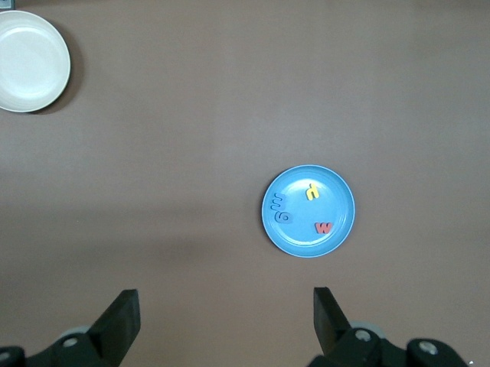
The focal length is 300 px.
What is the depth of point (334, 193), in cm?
64.0
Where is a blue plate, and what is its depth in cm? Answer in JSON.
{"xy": [308, 208], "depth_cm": 64.3}
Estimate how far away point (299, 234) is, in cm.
64.5
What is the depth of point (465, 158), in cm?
64.6
